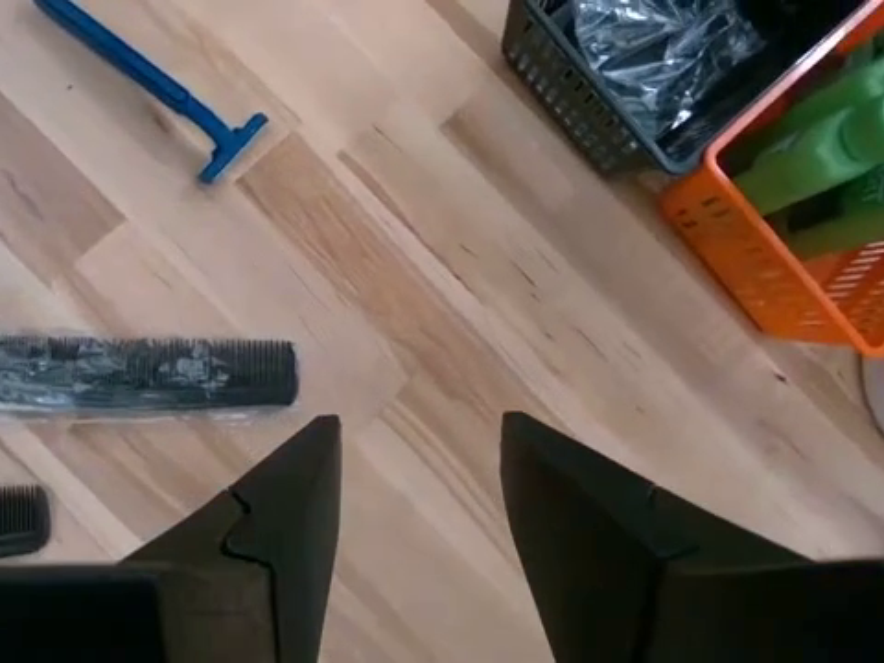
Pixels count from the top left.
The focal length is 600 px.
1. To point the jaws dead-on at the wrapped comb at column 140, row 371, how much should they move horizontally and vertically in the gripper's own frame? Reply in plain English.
To line the gripper up with the wrapped comb at column 140, row 371 in its own frame, it should move 10.7 cm to the left and 4.6 cm down.
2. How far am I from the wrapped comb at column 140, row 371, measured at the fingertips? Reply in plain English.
The gap from the gripper tips to the wrapped comb at column 140, row 371 is around 17.4 cm.
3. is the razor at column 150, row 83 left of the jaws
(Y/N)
Y
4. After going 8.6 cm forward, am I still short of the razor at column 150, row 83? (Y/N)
Y
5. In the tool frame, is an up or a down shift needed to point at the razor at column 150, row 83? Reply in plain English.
In gripper coordinates, the vertical direction toward the razor at column 150, row 83 is up.
